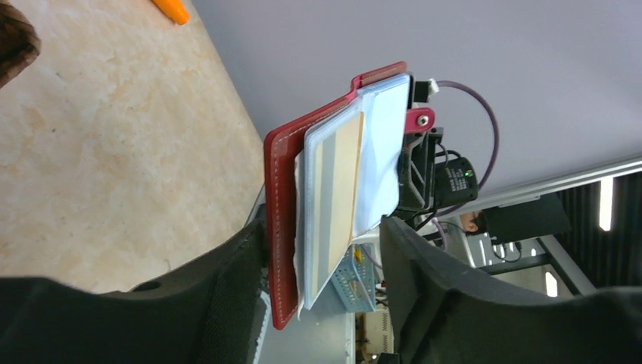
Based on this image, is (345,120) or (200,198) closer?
(345,120)

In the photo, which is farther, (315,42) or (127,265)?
(315,42)

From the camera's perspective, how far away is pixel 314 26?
0.669 m

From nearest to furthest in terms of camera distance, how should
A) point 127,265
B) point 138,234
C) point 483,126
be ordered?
point 127,265 < point 138,234 < point 483,126

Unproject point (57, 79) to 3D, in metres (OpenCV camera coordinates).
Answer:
(-0.257, -0.098, 0.308)

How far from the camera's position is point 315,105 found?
2.496 ft

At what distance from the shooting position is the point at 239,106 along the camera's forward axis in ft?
2.251

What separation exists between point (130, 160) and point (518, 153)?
31.67 inches

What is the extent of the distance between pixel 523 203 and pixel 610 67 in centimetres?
41.1

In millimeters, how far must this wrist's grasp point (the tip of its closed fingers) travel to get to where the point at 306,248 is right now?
17

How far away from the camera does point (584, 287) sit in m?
3.889

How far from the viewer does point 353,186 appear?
180 millimetres

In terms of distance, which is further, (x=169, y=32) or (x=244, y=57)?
(x=244, y=57)

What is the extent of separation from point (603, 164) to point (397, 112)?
84.0cm

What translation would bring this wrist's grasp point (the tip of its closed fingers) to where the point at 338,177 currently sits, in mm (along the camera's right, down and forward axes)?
(6, -21, 6)

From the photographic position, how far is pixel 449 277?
0.073 m

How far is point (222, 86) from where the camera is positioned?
0.634 metres

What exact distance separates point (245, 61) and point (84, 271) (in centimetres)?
55.3

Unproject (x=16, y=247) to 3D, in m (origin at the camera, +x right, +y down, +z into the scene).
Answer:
(-0.230, 0.049, 0.240)

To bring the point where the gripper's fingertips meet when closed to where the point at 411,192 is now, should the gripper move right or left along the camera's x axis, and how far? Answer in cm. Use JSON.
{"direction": "right", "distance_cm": 7.3}

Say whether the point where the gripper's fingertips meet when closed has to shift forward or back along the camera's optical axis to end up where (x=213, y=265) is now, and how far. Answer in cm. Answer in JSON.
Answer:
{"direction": "back", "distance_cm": 6.5}

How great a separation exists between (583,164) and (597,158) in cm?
3.2

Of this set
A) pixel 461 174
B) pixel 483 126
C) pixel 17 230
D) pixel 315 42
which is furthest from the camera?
pixel 483 126

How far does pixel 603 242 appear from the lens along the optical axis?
3410mm

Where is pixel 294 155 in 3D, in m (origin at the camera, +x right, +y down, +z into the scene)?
(-0.012, -0.010, 0.120)

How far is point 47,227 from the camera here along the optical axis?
0.265 metres

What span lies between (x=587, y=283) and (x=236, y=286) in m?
5.117
